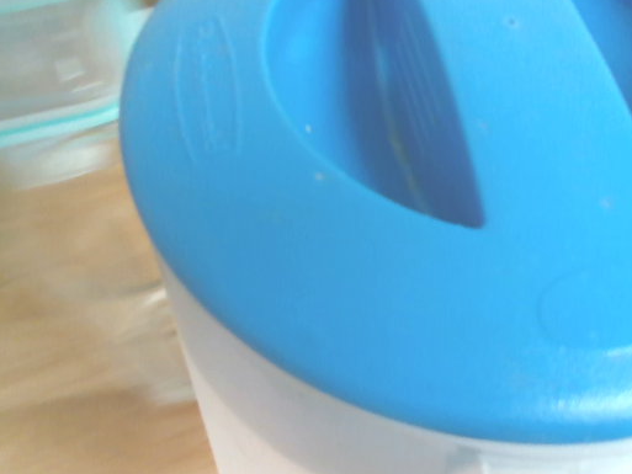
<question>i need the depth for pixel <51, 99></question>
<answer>492 mm</answer>
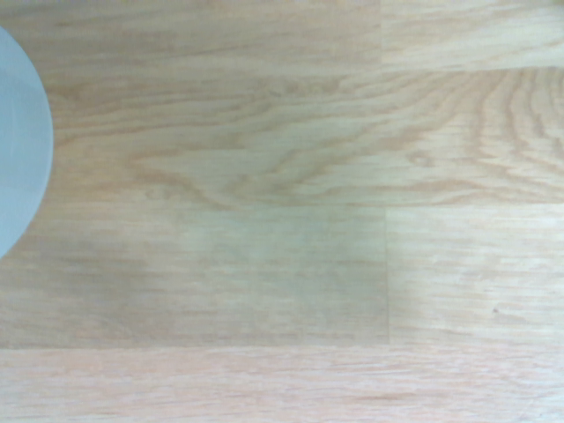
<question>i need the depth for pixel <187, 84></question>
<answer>214 mm</answer>
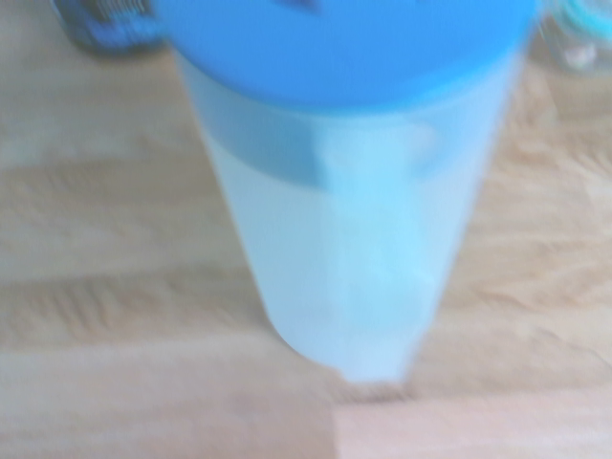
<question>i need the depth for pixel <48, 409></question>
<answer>357 mm</answer>
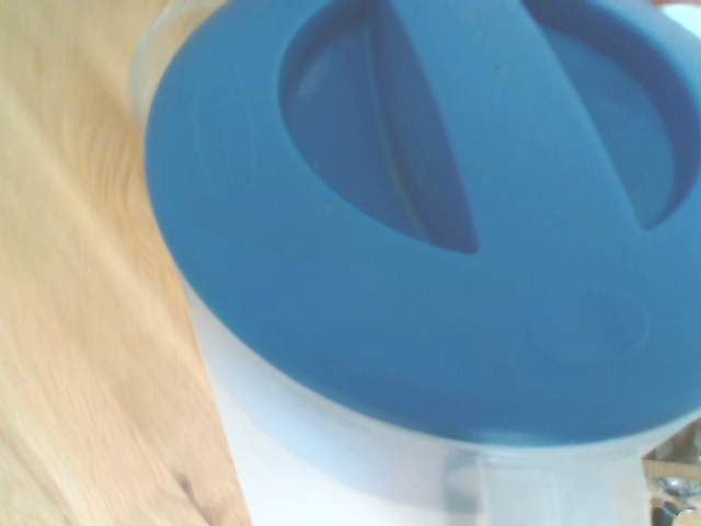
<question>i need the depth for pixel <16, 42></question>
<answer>419 mm</answer>
